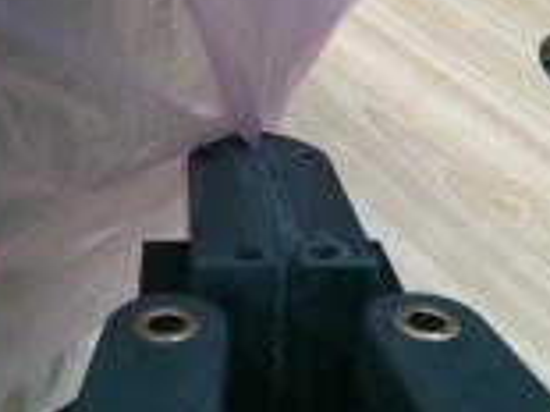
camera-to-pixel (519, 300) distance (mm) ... 260
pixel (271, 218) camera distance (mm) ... 89
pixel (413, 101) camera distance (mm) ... 305
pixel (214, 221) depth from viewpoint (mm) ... 88
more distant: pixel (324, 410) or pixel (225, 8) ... pixel (225, 8)
